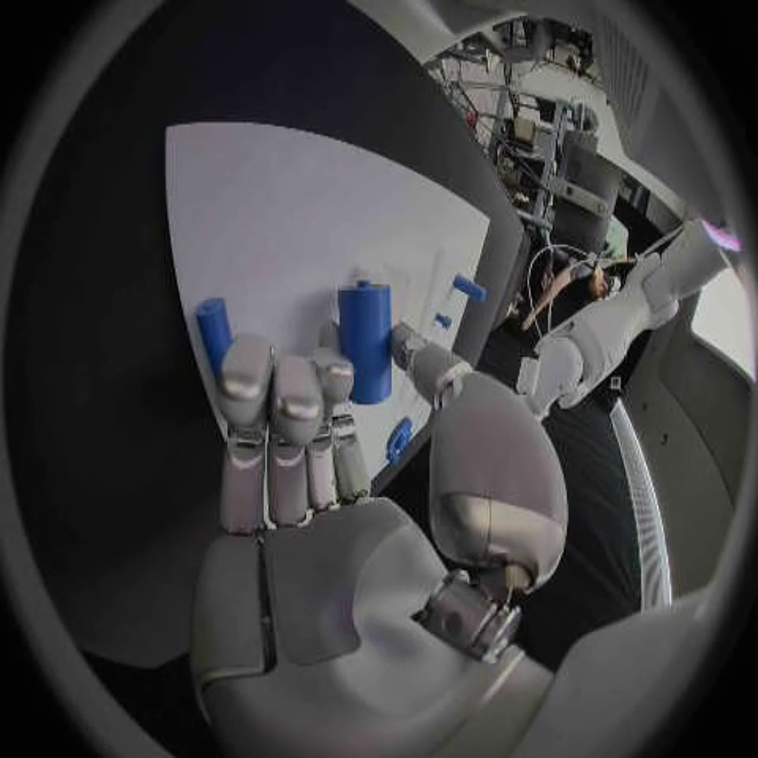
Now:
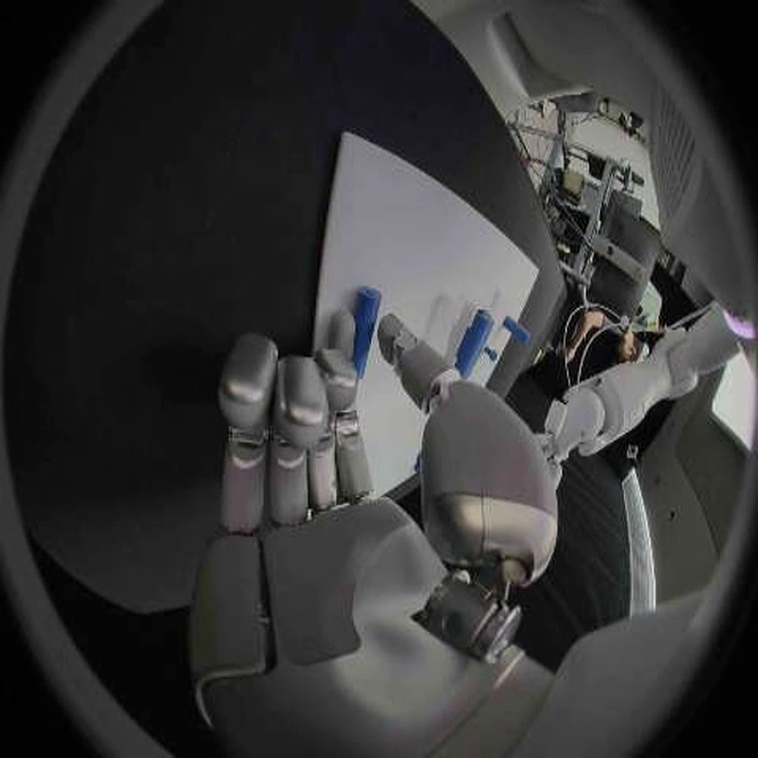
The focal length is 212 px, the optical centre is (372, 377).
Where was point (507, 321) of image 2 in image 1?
[458, 282]
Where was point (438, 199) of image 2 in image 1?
[315, 157]
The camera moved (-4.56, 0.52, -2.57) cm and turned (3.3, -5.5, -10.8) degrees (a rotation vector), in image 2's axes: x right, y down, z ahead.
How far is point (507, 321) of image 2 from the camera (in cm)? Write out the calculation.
Match in image 1: (458, 282)
Lens distortion: too large to triangulate
Depth ~ 25.7 cm
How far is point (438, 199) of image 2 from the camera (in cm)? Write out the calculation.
Match in image 1: (315, 157)
Lens distortion: too large to triangulate
Depth ~ 11.4 cm
